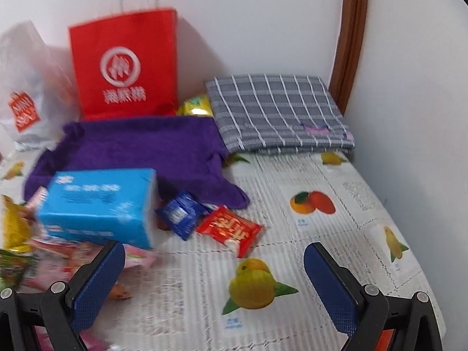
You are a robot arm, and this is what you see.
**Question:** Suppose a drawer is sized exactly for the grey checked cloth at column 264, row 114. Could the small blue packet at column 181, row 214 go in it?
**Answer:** Yes.

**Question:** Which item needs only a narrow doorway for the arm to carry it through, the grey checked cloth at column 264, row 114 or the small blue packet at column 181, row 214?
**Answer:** The small blue packet.

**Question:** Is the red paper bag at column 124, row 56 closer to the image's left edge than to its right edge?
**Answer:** Yes.

